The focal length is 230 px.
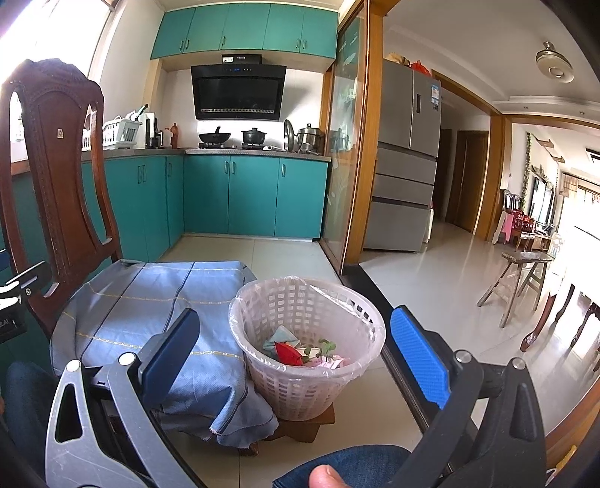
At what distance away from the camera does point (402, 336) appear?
0.334 feet

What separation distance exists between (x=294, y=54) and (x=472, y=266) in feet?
9.422

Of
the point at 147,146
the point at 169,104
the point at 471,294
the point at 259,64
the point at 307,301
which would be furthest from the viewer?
the point at 169,104

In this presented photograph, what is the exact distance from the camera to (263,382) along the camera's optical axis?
349mm

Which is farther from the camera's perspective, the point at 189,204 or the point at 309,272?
the point at 189,204

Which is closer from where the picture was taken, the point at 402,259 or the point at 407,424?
the point at 407,424

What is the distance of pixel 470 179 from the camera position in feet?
11.630

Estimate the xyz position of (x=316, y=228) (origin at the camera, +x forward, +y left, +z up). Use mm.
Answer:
(2157, -180, 146)

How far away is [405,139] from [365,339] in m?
1.948

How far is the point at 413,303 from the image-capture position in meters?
1.343

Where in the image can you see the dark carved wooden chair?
(56,158)

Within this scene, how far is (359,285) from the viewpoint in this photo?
1492 mm

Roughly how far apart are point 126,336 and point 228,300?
0.813 feet

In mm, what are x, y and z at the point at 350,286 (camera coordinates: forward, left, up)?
(1479, -349, -281)

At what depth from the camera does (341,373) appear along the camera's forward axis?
284mm

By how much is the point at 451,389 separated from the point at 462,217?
16.577 ft

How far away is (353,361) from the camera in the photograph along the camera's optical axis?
0.406 meters

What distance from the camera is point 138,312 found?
1.331ft
